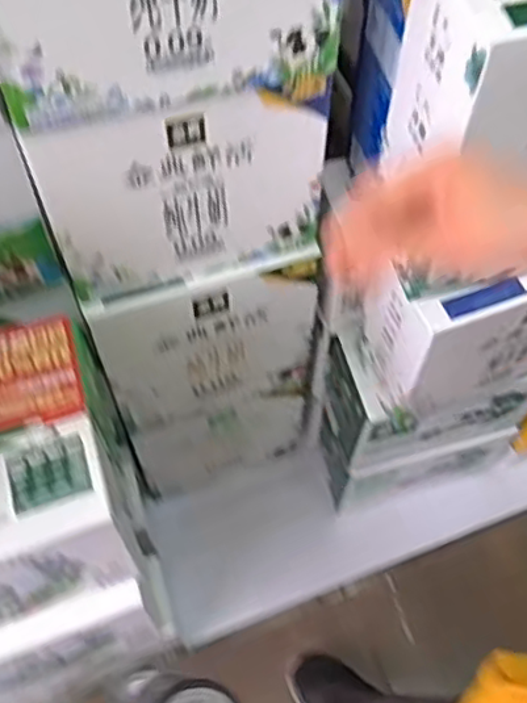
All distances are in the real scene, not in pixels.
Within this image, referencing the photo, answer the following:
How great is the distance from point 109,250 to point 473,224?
0.43 m

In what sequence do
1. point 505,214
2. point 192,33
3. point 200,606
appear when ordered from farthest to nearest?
point 200,606 > point 192,33 > point 505,214

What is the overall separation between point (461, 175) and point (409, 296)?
357 mm

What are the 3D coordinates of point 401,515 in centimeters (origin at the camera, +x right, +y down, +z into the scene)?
(25.6, 29.8, 136.9)

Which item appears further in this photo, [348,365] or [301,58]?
[348,365]

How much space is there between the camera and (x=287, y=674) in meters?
1.23

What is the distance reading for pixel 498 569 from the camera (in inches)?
54.59

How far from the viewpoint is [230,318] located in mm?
867

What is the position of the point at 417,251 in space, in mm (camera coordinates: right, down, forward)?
(86, -56, 408)

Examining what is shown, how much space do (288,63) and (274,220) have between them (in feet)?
0.64

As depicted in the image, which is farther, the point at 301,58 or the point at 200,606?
the point at 200,606

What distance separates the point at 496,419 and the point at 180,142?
2.089 feet

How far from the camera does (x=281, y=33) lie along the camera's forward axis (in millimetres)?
562

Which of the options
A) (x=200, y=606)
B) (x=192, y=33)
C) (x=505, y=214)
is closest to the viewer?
(x=505, y=214)

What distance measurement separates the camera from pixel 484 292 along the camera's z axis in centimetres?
72.3

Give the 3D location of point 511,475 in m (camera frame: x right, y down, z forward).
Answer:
(0.457, 0.224, 1.356)

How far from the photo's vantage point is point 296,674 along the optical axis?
1.21 m

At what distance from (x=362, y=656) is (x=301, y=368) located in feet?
1.82

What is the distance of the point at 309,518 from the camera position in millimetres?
1355

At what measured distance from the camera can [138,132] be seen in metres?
0.61

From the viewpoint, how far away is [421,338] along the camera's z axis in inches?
29.33

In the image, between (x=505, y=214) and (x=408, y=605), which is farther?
(x=408, y=605)

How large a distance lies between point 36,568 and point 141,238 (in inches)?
12.52
